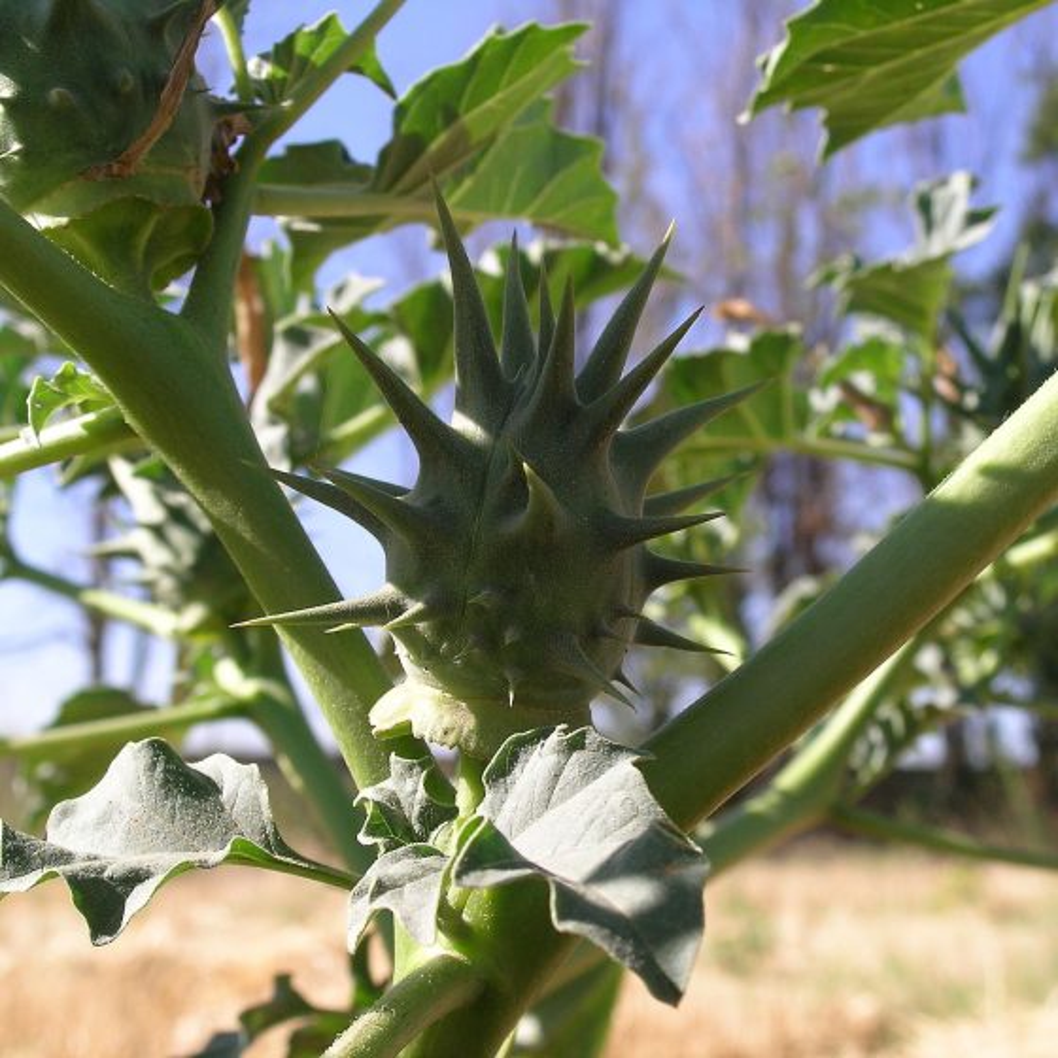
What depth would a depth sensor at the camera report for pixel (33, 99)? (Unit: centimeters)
roughly 26.3 cm
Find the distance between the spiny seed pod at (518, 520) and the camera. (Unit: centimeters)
roughly 25.6 cm
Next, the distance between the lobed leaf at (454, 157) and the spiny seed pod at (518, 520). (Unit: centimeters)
roughly 10.4 cm
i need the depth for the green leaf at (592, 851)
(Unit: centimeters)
roughly 22.7 cm
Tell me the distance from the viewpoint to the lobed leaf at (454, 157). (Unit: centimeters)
roughly 34.2 cm
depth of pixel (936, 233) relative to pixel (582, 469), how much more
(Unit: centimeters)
roughly 22.4 cm
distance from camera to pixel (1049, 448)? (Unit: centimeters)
roughly 25.9 cm
